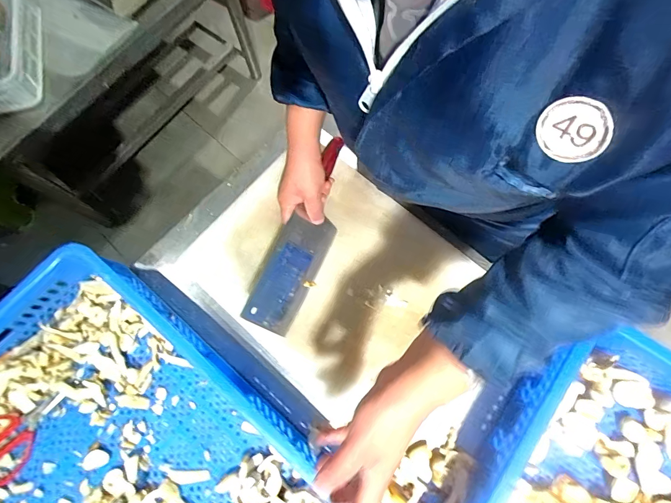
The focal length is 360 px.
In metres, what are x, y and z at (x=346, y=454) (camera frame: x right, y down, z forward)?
(0.010, 0.172, 0.304)

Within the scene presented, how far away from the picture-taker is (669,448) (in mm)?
479

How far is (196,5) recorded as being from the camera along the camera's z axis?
1219 millimetres

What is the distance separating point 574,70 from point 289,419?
53.4 centimetres

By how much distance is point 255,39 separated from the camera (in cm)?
146.6

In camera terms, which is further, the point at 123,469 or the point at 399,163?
the point at 123,469

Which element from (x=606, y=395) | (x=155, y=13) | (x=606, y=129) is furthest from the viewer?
(x=155, y=13)

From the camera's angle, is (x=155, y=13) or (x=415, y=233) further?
(x=155, y=13)

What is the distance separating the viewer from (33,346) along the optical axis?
1.752 ft

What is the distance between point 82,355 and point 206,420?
21.5cm

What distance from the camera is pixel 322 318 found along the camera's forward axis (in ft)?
1.830

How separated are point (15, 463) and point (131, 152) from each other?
3.594 feet

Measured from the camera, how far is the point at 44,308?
1.802 feet

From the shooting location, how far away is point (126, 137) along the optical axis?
1.260m

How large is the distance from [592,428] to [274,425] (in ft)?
1.448

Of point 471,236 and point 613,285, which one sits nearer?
point 613,285

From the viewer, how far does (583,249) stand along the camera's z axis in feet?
0.899

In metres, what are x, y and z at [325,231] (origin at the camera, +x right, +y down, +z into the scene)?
(-0.016, -0.031, 0.575)

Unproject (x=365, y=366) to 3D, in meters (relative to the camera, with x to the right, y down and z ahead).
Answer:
(0.045, 0.171, 0.535)

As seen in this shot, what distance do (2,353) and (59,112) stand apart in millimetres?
802

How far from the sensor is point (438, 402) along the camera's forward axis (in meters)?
0.299

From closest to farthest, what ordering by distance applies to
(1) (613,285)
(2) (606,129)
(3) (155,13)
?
(2) (606,129)
(1) (613,285)
(3) (155,13)

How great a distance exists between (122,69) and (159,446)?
3.806ft
